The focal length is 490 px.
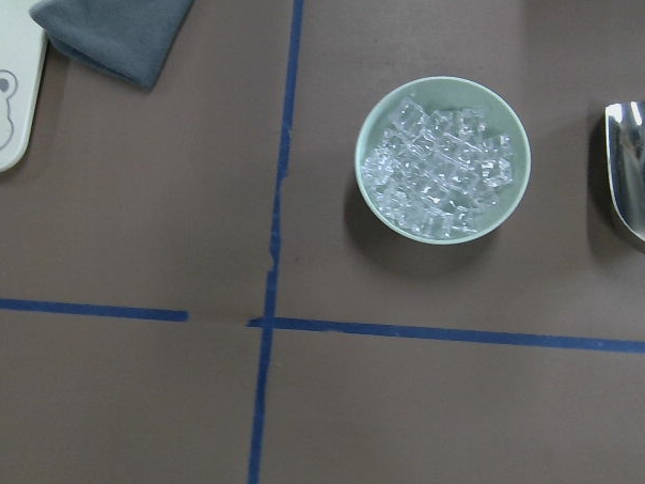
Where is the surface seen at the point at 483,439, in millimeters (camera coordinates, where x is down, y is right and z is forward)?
(167, 135, 415)

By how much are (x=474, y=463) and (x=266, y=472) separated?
17.6 cm

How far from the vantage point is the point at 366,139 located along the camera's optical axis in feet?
1.321

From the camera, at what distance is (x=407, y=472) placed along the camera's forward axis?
415mm

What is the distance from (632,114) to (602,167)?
0.159 feet

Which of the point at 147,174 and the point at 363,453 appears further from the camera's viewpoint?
the point at 147,174

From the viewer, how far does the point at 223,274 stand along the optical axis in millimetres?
445

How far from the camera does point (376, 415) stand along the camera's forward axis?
1.386 ft

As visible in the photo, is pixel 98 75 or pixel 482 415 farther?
pixel 98 75

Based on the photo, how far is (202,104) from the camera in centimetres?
46.6

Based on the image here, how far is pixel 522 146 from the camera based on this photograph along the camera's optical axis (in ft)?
1.276

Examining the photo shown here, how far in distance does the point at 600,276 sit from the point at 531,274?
0.059m

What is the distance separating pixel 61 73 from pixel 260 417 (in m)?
0.376

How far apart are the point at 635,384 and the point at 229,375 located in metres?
0.347

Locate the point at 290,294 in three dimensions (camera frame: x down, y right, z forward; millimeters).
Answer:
(47, -28, 439)

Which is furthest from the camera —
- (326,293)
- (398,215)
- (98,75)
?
(98,75)

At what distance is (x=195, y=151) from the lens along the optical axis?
0.460m

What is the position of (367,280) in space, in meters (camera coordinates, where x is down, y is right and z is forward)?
(0.034, 0.040, 0.437)

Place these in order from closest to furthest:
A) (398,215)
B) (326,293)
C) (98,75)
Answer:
(398,215) → (326,293) → (98,75)

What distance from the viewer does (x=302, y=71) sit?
46.4 centimetres

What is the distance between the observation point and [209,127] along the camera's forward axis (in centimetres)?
46.2

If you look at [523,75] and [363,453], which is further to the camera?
[523,75]

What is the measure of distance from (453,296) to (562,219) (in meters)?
0.117
